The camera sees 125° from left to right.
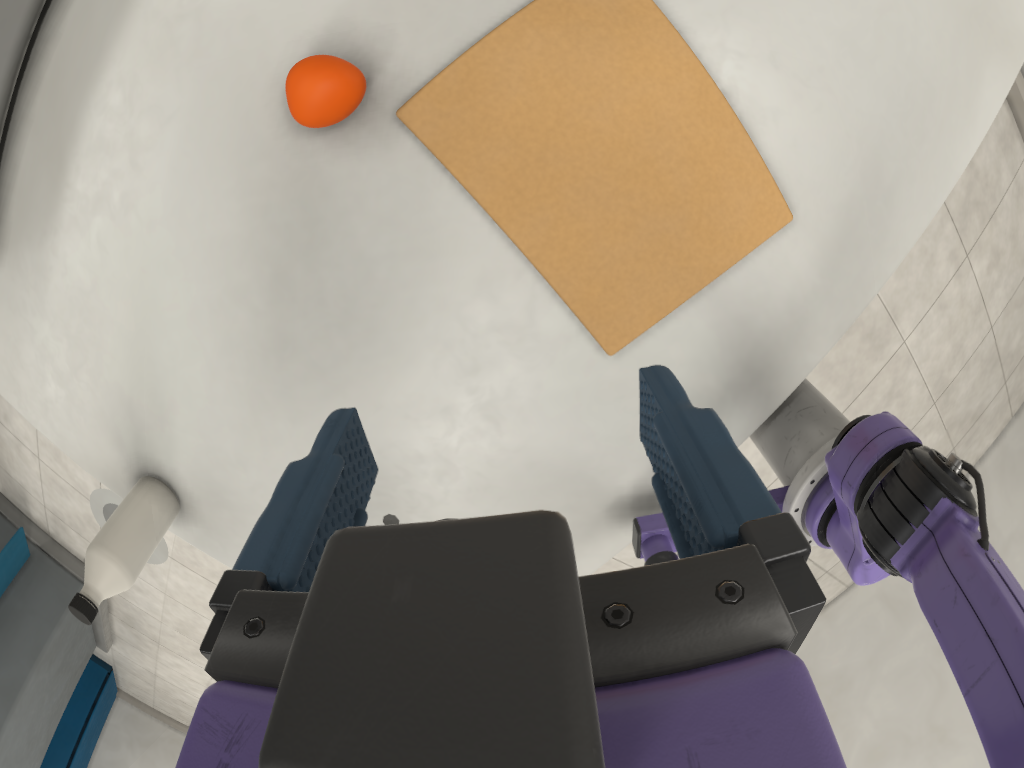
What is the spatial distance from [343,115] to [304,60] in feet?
0.178

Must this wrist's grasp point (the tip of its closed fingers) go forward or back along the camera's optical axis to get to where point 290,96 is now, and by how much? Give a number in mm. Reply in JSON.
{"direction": "forward", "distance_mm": 108}

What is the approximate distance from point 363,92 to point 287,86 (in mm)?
58

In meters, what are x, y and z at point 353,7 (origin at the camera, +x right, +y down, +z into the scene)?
(-0.125, -0.298, 0.271)

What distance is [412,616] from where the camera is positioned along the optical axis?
0.141ft

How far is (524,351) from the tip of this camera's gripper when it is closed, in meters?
0.266

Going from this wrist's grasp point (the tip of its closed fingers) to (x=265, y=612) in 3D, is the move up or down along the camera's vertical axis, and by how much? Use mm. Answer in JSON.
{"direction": "down", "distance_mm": 27}

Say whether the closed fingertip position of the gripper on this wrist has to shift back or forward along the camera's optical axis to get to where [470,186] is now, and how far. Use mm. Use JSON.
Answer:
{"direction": "forward", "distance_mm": 185}

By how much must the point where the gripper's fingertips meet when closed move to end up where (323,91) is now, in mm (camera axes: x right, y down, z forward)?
(-126, -214, 103)

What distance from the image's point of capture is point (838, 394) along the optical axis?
151.1 centimetres

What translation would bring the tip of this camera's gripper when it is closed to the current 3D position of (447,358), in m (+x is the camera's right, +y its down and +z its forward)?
(-0.055, -0.036, 0.264)

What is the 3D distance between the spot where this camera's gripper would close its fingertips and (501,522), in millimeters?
104

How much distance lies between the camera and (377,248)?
37.1 cm

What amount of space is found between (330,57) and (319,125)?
2.09 inches

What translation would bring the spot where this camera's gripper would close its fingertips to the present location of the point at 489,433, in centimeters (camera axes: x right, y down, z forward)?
(-1.8, 3.6, 30.4)

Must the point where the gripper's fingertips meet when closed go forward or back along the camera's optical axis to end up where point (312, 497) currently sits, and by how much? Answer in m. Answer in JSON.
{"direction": "back", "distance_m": 0.045}

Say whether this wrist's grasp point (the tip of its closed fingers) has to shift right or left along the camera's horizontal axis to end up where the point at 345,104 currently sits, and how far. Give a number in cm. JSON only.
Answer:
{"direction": "left", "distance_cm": 11.5}

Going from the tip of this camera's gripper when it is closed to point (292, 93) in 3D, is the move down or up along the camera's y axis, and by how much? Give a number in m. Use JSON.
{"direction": "up", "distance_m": 0.219}

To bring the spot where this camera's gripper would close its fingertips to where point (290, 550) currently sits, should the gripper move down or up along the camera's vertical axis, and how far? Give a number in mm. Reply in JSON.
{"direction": "down", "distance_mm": 26}

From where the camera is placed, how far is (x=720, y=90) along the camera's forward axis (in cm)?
30.8
